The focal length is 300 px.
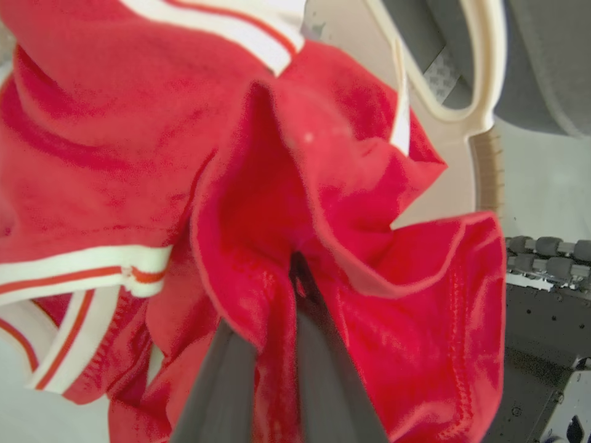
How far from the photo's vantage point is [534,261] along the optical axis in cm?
40.0

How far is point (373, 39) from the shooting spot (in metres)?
0.142

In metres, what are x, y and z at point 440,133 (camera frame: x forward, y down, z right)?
(0.152, -0.043, 0.070)

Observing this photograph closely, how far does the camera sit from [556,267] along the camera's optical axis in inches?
14.81

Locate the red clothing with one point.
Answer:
[120, 154]

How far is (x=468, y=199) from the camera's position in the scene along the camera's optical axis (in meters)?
0.156

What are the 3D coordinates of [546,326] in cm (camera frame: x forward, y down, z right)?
(35.7, 12.3, 29.3)

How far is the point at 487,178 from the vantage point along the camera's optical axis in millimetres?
143

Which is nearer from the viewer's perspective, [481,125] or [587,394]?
[481,125]

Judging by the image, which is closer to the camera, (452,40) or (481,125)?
(481,125)

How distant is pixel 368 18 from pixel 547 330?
15.85 inches

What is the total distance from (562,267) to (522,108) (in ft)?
0.673

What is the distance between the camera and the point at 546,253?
390 mm

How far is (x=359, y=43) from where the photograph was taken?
0.146m

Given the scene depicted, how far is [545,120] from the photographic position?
1.285ft

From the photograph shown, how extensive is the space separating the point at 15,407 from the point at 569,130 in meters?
0.577
